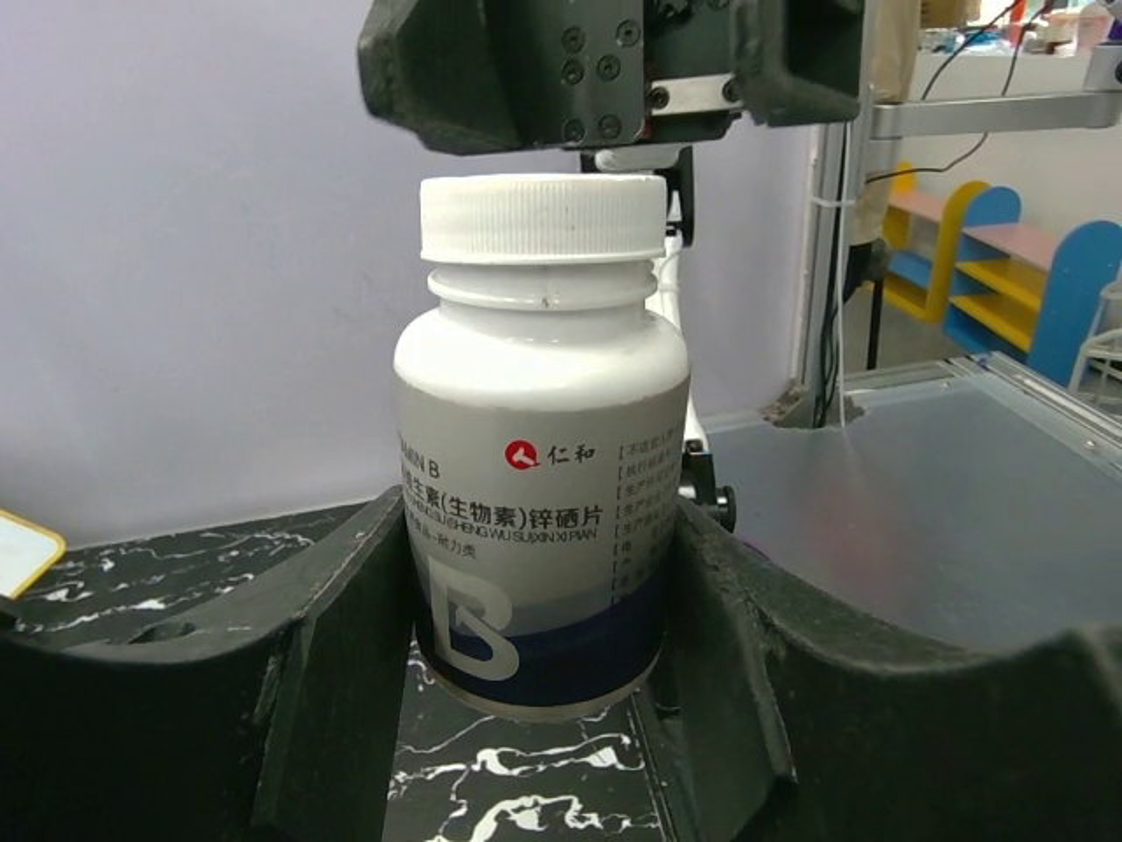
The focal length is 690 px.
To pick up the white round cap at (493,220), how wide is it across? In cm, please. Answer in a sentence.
The physical width of the white round cap at (493,220) comes out to 1.1 centimetres.
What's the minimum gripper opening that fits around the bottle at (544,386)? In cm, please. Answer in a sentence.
The real-world width of the bottle at (544,386) is close to 4.4 centimetres.
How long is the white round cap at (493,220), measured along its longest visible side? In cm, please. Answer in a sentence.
A ruler laid along the white round cap at (493,220) would read about 3.5 centimetres.
